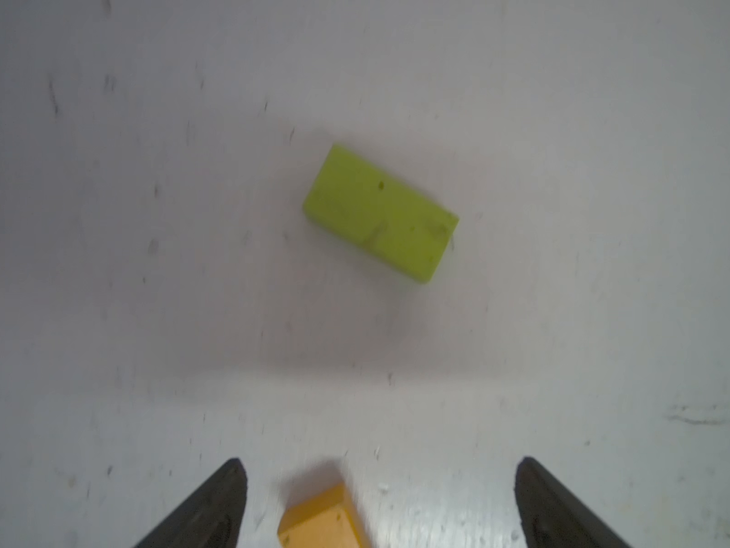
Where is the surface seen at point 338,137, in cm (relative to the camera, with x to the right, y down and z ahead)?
(-1.2, -5.8, 14.6)

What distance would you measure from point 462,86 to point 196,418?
0.620ft

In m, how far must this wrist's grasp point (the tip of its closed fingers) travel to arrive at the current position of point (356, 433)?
0.045

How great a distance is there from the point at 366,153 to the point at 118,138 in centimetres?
10.9

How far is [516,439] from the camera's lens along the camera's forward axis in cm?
14.0

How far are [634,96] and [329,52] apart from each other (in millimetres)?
153

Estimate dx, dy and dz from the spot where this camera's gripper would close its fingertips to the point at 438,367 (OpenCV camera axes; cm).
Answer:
(3.3, -1.5, 4.7)

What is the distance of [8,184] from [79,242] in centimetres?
3.5

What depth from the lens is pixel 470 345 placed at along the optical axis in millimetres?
142

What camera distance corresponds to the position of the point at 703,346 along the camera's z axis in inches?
6.01

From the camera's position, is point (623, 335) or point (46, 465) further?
point (623, 335)

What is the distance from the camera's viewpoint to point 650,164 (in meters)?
0.157

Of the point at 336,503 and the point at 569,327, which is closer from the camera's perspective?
the point at 336,503

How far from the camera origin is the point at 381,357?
0.138 meters

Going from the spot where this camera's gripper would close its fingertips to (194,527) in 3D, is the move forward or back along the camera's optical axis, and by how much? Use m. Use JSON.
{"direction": "back", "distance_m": 0.029}

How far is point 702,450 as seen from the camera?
0.149 metres

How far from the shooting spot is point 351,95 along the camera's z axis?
14.8 centimetres

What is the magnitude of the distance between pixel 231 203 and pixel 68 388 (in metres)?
0.101

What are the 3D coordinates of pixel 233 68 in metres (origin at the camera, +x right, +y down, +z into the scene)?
(-0.059, -0.086, 0.144)

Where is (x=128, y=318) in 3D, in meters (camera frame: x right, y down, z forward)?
(-0.102, 0.019, 0.132)

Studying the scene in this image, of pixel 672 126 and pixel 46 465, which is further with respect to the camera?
pixel 672 126

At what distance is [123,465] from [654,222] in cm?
27.1

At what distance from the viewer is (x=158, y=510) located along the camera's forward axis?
0.415 feet

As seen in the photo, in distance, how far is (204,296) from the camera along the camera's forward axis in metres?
0.136

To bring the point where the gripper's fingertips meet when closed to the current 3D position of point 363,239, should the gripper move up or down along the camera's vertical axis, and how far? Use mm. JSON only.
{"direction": "up", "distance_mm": 69}
